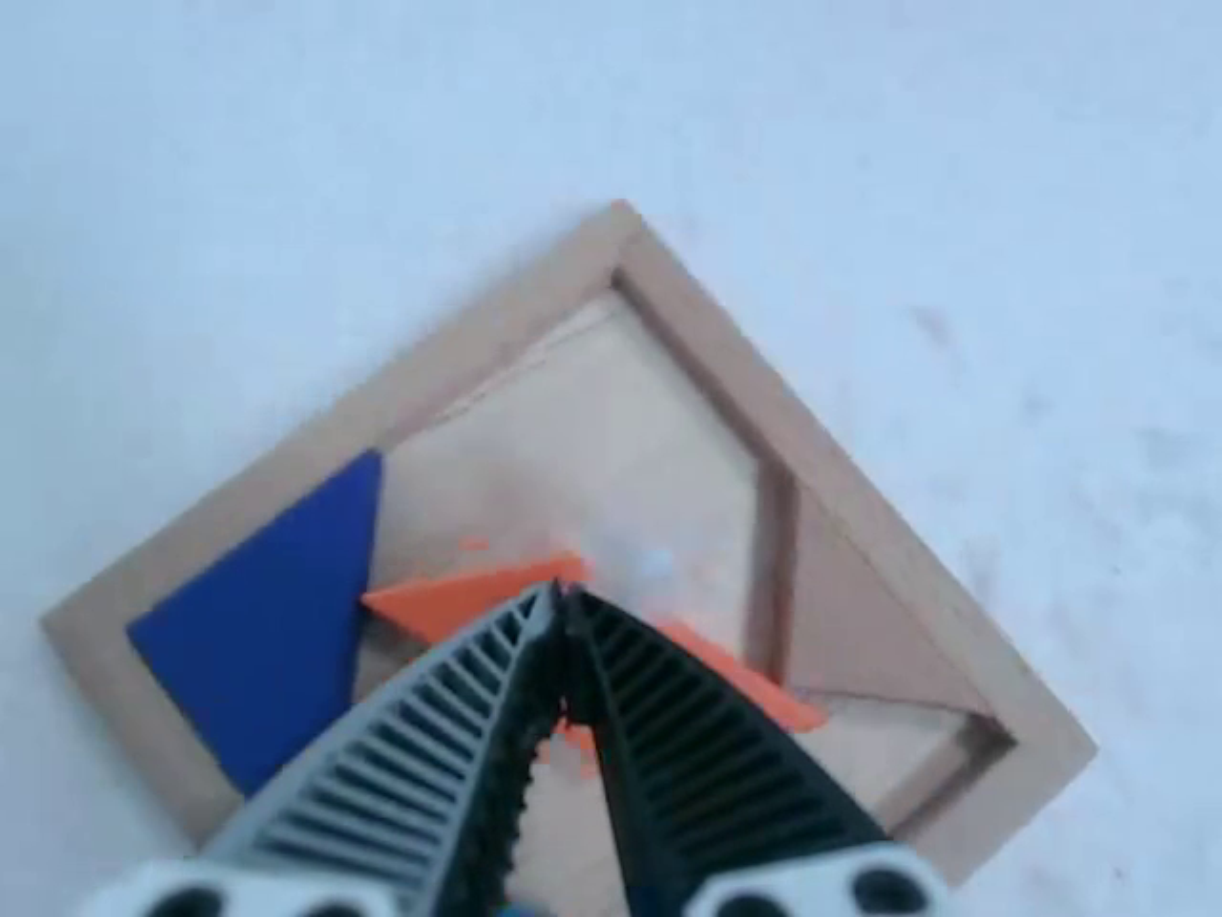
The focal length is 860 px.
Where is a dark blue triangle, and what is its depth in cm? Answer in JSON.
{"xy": [252, 644], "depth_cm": 13.7}
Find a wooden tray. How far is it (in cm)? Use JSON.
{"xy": [592, 411], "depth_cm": 15.6}
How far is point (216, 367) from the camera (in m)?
0.155
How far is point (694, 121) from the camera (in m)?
0.170
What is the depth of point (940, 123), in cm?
17.2
